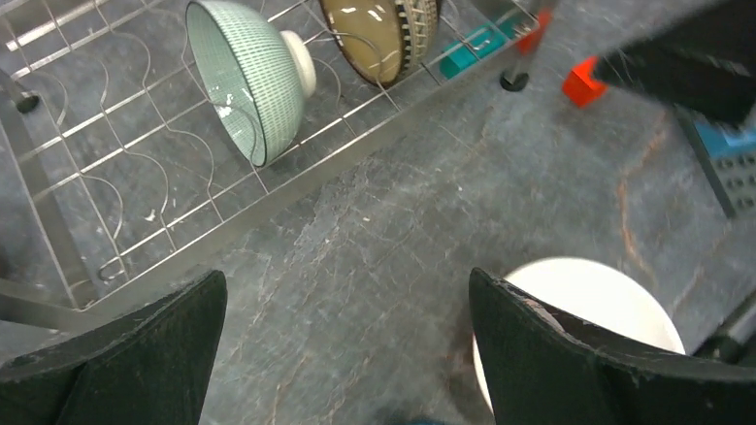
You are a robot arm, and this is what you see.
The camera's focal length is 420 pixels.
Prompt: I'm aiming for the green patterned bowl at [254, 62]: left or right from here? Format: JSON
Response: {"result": "left"}

